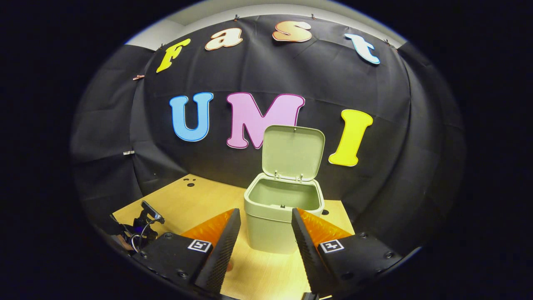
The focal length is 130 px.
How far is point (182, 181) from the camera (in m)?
0.805
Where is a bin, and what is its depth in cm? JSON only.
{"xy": [284, 188], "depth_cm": 47.5}
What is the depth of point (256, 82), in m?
0.508
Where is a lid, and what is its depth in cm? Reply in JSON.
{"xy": [293, 143], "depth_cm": 40.1}
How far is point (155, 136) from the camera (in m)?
0.696
